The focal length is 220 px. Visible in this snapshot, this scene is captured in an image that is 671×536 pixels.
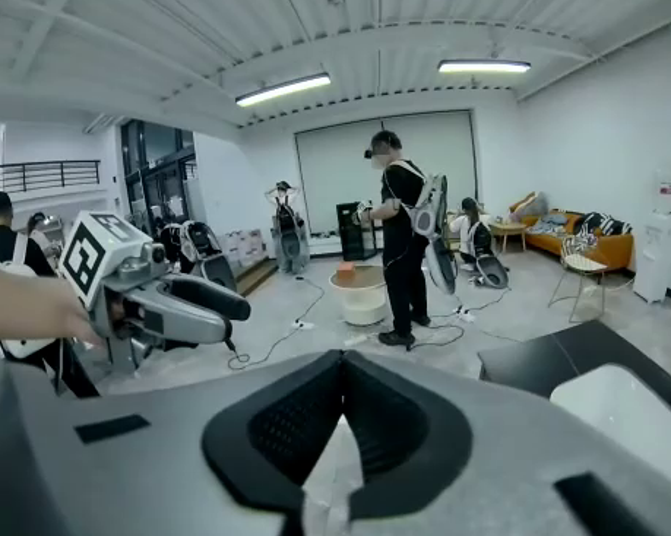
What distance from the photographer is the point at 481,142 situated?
3.28 m

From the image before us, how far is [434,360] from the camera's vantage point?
1.52 m

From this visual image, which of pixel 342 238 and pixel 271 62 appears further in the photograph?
pixel 342 238

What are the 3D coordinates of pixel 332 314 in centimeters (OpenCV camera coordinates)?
(-3.2, 51.4, 241.4)

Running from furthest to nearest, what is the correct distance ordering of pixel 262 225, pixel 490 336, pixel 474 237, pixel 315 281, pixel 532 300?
pixel 262 225
pixel 315 281
pixel 474 237
pixel 532 300
pixel 490 336

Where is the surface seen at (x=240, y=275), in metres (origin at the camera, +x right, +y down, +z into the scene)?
(-1.640, 0.145, 3.671)

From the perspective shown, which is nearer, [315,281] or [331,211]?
[315,281]

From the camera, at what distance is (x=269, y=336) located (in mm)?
2166

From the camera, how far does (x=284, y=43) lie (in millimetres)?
1618

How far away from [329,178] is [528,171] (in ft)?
13.16

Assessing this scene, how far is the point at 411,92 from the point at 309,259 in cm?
390.1

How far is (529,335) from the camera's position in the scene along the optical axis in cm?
144.5

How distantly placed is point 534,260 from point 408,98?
11.637ft

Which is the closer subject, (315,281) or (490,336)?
(490,336)

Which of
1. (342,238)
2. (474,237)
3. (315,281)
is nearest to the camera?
(474,237)

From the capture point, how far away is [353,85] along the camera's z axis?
287.7cm

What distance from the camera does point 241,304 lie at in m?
0.25

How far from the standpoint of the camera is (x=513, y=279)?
7.576ft

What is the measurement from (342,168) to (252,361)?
12.388 ft

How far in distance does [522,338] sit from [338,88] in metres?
4.09

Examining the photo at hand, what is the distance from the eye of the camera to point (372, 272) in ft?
7.28

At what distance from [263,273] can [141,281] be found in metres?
3.88

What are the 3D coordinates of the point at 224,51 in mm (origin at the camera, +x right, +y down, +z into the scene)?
(-1199, -2232, 1539)
